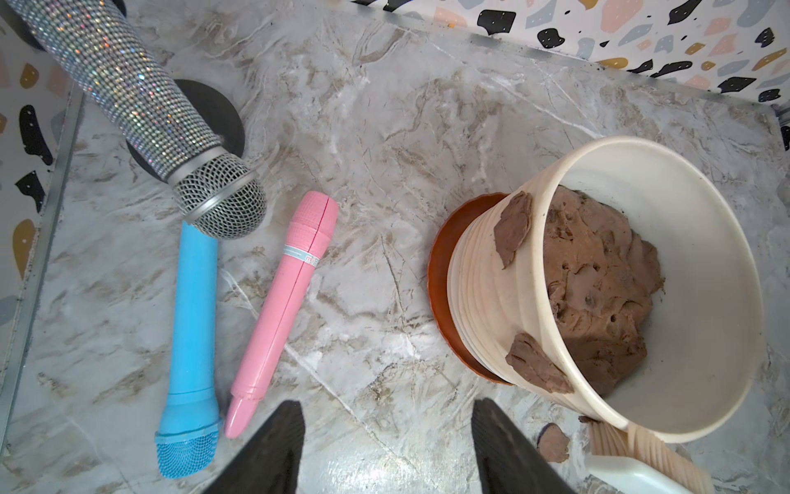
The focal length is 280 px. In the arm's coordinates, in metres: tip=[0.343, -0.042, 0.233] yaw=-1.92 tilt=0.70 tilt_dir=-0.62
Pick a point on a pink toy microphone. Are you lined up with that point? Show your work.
Pink toy microphone: at (311, 227)
Spot straight below the gripper: (346, 348)
Error right in the image ≈ -0.041 m
Error up in the image ≈ 0.115 m
Image right, in the arm's axes = (cos(yaw), sin(yaw)) = (cos(-1.92), sin(-1.92)) = (-0.342, -0.940)
Image up, in the arm's axes = (-sin(yaw), cos(yaw)) = (0.940, -0.342)
Move = error right × image right + error up × image up = -0.041 × (-0.342, -0.940) + 0.115 × (0.940, -0.342) = (0.122, -0.001) m
Target = tip + move = (0.343, -0.042) + (0.122, -0.001) = (0.465, -0.043) m
Distance to move = √(0.122² + (-0.001)²) = 0.122 m
Lined up (within 0.02 m)? 0.122 ≥ 0.02, so no
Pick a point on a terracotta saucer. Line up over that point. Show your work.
Terracotta saucer: at (445, 241)
Spot straight below the gripper: (346, 348)
Error right in the image ≈ 0.117 m
Error up in the image ≈ 0.117 m
Image right, in the arm's axes = (cos(yaw), sin(yaw)) = (cos(-1.92), sin(-1.92)) = (-0.342, -0.940)
Image up, in the arm's axes = (-sin(yaw), cos(yaw)) = (0.940, -0.342)
Move = error right × image right + error up × image up = 0.117 × (-0.342, -0.940) + 0.117 × (0.940, -0.342) = (0.070, -0.150) m
Target = tip + move = (0.343, -0.042) + (0.070, -0.150) = (0.413, -0.192) m
Distance to move = √(0.070² + (-0.150)²) = 0.166 m
Lined up before the move (within 0.02 m)? 0.166 ≥ 0.02, so no
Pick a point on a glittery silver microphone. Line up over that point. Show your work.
Glittery silver microphone: at (83, 31)
Spot straight below the gripper: (346, 348)
Error right in the image ≈ -0.139 m
Error up in the image ≈ 0.158 m
Image right, in the arm's axes = (cos(yaw), sin(yaw)) = (cos(-1.92), sin(-1.92)) = (-0.342, -0.940)
Image up, in the arm's axes = (-sin(yaw), cos(yaw)) = (0.940, -0.342)
Move = error right × image right + error up × image up = -0.139 × (-0.342, -0.940) + 0.158 × (0.940, -0.342) = (0.196, 0.077) m
Target = tip + move = (0.343, -0.042) + (0.196, 0.077) = (0.539, 0.035) m
Distance to move = √(0.196² + 0.077²) = 0.211 m
Lined up before the move (within 0.02 m)? 0.211 ≥ 0.02, so no
